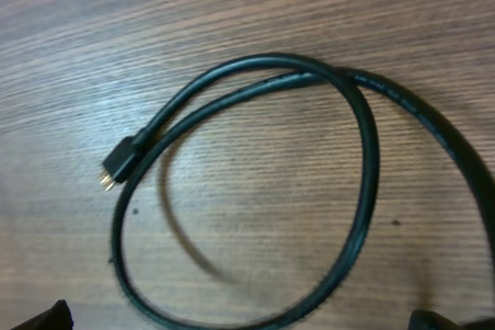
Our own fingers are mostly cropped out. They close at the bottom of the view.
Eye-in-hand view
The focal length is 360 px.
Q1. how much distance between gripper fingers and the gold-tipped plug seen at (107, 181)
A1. About 13 centimetres

